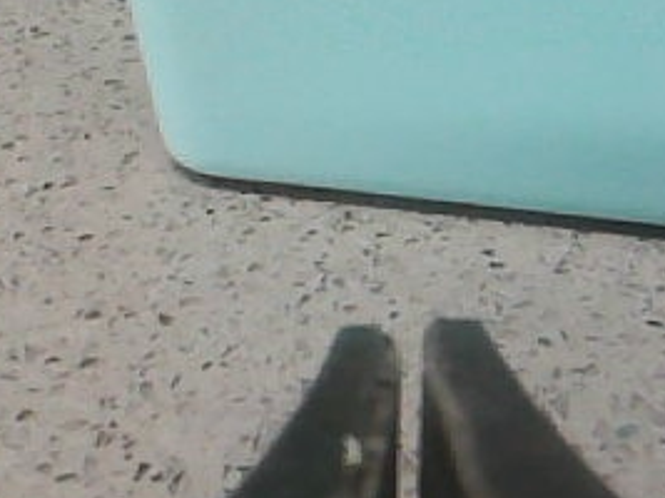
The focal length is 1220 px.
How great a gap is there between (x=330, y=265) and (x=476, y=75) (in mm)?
41

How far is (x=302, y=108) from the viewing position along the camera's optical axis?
19.4 cm

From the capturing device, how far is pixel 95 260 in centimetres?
20.2

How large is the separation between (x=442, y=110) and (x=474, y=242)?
2.6 cm

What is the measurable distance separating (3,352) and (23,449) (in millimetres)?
19

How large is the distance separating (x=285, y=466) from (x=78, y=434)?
0.320 feet

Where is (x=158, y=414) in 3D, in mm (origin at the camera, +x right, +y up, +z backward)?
(-24, -23, -178)

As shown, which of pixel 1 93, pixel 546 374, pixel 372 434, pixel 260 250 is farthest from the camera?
pixel 1 93

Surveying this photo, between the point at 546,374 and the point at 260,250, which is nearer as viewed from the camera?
the point at 546,374

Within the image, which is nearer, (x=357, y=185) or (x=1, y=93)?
(x=357, y=185)

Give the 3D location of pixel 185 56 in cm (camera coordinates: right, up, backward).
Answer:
(-2.3, 3.0, -19.2)

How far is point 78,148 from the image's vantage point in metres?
0.225

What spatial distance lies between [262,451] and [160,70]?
0.063 meters

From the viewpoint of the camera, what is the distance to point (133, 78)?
0.242 metres

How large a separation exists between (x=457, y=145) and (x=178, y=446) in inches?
2.46

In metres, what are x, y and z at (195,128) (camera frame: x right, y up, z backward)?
(-0.023, 0.020, -0.204)

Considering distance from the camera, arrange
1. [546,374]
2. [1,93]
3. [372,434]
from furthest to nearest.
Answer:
[1,93] > [546,374] > [372,434]

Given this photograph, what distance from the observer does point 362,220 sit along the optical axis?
0.208 metres

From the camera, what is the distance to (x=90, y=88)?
0.785 feet

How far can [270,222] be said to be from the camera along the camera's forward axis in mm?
209

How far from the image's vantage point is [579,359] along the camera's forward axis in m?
0.184

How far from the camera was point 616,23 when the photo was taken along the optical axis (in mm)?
170

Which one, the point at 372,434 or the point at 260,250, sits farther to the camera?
the point at 260,250
